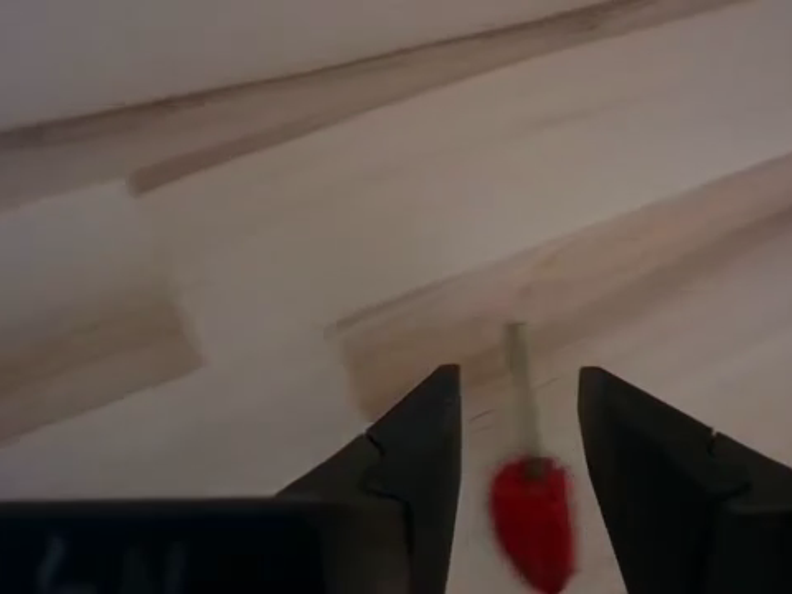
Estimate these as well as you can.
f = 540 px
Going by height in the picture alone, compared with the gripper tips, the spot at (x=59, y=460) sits lower.
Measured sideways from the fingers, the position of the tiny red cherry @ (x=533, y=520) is 0.005 metres to the right.
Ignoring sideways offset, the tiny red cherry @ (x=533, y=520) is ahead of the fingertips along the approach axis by 0.007 metres.
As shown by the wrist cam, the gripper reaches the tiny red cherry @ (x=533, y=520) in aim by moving down.
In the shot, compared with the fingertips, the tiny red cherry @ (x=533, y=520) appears lower.
